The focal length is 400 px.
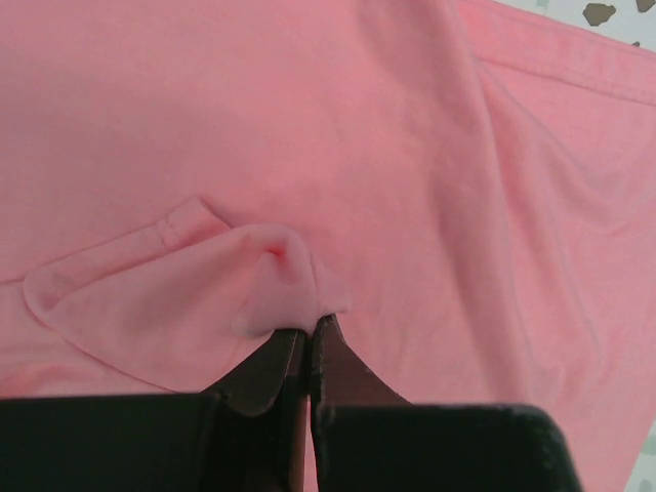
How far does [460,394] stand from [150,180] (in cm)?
20.1

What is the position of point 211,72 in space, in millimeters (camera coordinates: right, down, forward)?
(-53, -76, 171)

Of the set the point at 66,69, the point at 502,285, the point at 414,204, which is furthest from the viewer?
the point at 502,285

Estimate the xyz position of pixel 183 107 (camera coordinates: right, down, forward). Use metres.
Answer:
(-0.065, -0.061, 0.172)

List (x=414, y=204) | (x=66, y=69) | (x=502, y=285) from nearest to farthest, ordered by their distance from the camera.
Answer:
1. (x=66, y=69)
2. (x=414, y=204)
3. (x=502, y=285)

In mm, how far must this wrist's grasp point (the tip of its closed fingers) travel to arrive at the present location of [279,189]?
68

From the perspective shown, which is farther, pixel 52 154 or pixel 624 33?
pixel 624 33

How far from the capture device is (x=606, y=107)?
21.8 centimetres

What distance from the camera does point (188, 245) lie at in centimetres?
18.2

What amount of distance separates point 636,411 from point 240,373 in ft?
0.988

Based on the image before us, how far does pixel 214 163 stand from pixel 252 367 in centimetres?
11.6

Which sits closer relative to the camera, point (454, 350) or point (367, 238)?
point (367, 238)

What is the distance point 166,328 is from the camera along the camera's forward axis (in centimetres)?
18.4

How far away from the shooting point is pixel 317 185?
19.1 cm

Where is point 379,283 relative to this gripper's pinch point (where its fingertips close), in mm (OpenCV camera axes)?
(32, -7, 60)

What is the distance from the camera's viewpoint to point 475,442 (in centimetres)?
3.2

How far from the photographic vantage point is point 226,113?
17.6cm

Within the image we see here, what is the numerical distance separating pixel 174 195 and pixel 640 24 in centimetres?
25.7

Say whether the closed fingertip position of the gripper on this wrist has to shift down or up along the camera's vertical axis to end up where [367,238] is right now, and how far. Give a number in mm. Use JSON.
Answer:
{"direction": "up", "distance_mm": 30}

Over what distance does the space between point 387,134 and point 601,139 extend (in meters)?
0.127

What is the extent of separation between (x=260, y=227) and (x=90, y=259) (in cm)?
7.6

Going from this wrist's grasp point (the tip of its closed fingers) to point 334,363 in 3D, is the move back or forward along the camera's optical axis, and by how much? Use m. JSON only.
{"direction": "back", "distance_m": 0.057}

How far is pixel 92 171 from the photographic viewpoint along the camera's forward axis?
0.168 meters

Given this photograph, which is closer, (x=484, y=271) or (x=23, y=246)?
(x=23, y=246)

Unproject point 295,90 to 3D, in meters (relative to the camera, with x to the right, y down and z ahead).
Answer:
(-0.018, -0.072, 0.181)

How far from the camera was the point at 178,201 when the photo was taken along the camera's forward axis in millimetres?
178

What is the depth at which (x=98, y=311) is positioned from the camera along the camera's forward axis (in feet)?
0.571
